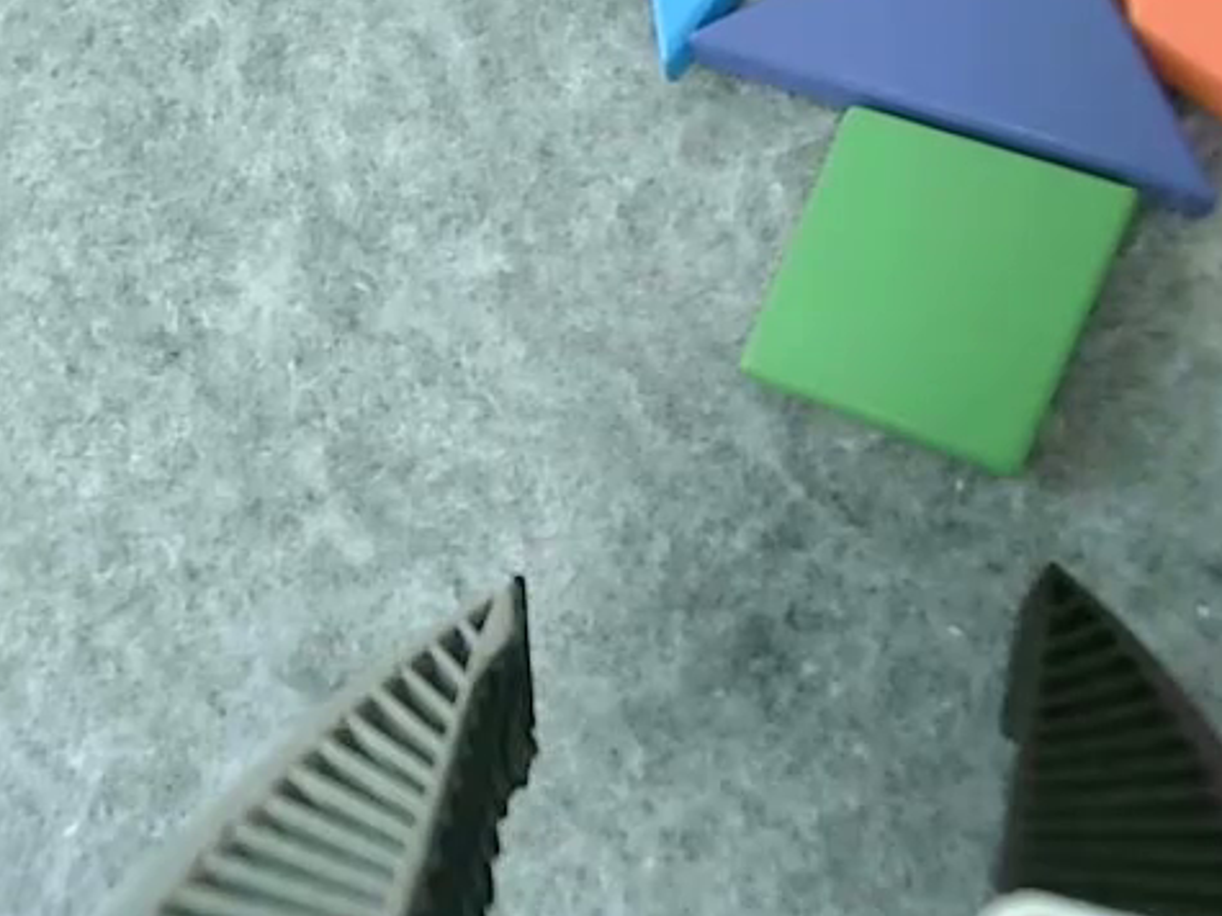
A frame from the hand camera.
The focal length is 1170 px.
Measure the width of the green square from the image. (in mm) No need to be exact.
30 mm
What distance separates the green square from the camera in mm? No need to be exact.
122 mm
